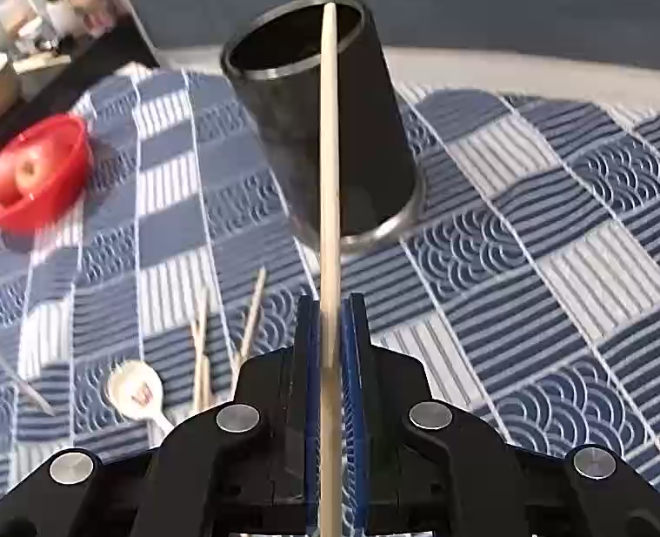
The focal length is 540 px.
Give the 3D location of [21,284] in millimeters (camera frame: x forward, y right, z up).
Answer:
(505, -327, -28)

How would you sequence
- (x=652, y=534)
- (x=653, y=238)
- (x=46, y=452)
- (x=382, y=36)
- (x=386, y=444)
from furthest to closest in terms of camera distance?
1. (x=382, y=36)
2. (x=46, y=452)
3. (x=653, y=238)
4. (x=386, y=444)
5. (x=652, y=534)

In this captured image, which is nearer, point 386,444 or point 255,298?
point 386,444

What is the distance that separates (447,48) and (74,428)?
19.80 inches

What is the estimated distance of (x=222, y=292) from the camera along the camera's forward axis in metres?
0.421

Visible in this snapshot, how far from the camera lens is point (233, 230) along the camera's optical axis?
0.462 metres

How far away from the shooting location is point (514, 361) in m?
0.315

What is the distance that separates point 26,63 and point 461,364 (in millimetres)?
867

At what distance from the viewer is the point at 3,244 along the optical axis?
1.849 feet

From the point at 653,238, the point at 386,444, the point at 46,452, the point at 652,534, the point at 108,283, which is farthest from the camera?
the point at 108,283

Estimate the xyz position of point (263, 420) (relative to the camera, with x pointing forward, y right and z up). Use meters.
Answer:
(0.083, -0.010, -0.025)

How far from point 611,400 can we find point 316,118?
0.247 metres

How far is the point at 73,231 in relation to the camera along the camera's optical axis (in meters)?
0.531

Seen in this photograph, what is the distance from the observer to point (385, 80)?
1.105 feet

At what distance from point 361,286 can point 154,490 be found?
0.323 metres

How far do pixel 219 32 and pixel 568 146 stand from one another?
50.1 cm

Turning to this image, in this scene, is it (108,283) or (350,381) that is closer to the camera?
(350,381)

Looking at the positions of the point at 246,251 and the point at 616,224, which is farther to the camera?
the point at 246,251

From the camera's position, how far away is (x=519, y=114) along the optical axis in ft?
1.444

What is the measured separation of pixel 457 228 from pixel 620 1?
251mm

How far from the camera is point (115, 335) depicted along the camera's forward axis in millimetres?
424

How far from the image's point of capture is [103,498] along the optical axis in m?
0.070

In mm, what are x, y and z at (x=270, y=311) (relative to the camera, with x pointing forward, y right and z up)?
(396, -43, -32)
